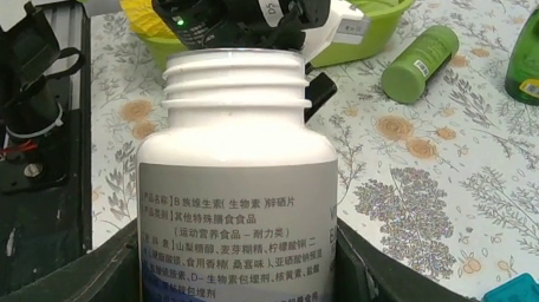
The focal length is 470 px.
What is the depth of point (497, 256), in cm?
39.8
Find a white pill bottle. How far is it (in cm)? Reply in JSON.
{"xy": [239, 182], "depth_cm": 9.5}
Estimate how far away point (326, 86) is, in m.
0.395
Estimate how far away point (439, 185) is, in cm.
45.6
